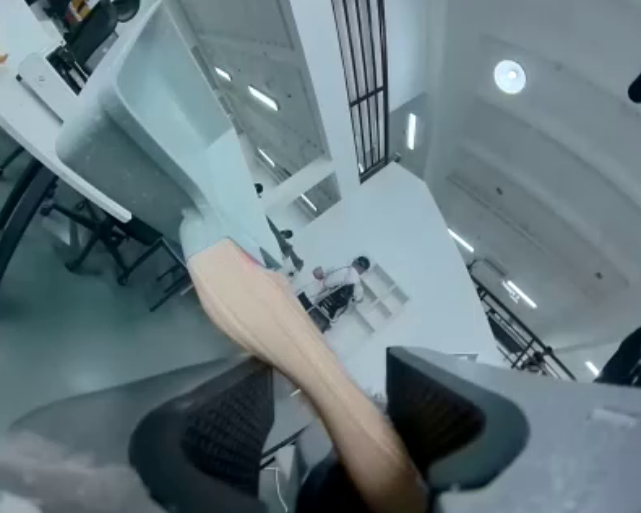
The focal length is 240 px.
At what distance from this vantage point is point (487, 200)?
17.084 feet

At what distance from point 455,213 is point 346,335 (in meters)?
5.328

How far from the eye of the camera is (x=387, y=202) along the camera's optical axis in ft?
13.482

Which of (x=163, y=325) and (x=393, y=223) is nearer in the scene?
(x=163, y=325)

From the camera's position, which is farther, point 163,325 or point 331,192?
point 331,192

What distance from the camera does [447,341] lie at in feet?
10.056

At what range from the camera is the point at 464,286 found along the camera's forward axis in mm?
3258

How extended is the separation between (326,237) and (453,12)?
417.6 cm

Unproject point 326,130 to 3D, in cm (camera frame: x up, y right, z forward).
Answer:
(167.7, 8.7, 299.4)

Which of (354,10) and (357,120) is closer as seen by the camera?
(354,10)

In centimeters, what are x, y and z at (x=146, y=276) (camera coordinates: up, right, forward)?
(-19.6, -139.7, 175.5)

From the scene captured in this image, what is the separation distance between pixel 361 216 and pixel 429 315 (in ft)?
6.348

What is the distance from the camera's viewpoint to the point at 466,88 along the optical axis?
3.627 m

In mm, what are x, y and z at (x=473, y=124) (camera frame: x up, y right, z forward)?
(2655, 3178, 4102)

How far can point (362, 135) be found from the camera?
3690 mm

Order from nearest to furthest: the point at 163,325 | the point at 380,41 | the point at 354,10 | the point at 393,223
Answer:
the point at 163,325
the point at 354,10
the point at 380,41
the point at 393,223

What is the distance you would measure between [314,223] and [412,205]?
1755mm

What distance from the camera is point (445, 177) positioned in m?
5.946

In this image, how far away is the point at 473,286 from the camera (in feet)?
10.593

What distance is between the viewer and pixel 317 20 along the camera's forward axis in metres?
1.768

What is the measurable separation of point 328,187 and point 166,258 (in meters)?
3.070

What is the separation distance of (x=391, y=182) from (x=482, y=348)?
3083 mm

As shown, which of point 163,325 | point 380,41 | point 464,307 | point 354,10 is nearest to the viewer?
point 163,325
